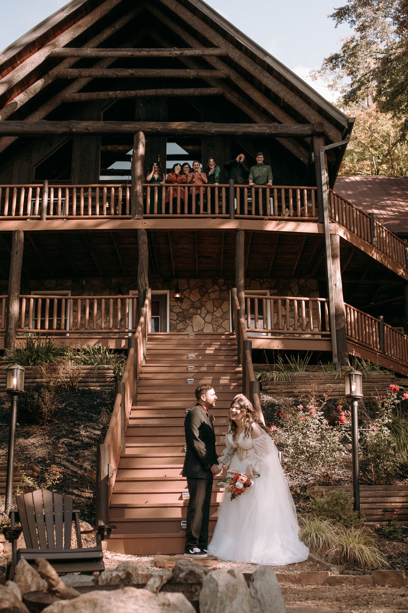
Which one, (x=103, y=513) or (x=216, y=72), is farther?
(x=216, y=72)

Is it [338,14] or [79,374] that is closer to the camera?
[79,374]

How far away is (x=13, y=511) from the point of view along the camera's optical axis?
5.88 metres

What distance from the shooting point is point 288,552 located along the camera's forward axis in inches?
257

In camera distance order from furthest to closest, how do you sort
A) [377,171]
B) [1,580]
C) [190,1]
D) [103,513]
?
1. [377,171]
2. [190,1]
3. [103,513]
4. [1,580]

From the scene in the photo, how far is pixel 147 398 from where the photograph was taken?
1083cm

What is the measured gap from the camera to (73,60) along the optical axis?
16.2m

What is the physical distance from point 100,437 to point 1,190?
25.4 ft

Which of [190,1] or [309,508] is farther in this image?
[190,1]

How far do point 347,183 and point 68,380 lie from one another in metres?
13.9

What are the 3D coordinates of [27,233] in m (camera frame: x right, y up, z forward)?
(-4.00, 1.65, 15.19)

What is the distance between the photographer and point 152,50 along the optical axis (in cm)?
1562

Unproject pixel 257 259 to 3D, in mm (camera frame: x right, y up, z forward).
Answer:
(1326, 1178, 16609)

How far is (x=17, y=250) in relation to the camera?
14.8m

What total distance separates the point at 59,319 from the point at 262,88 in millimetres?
7712

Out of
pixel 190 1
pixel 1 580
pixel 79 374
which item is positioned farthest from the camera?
pixel 190 1

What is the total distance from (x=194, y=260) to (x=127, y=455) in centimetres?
811

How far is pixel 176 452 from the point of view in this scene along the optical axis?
9281mm

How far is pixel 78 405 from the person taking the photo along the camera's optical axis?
11992mm

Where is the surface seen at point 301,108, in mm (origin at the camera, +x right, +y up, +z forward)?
(2223, 4524, 15266)

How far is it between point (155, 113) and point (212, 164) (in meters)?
2.84

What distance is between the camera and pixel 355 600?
16.3 ft

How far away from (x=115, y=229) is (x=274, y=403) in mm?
5541
